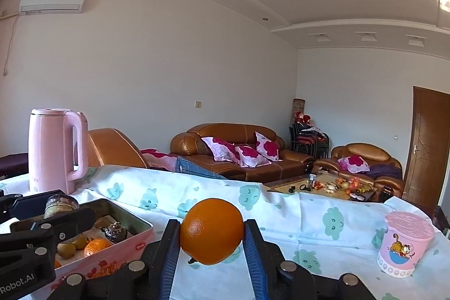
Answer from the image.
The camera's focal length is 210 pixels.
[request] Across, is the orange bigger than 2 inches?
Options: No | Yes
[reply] No
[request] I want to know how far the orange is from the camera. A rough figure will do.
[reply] 4 inches
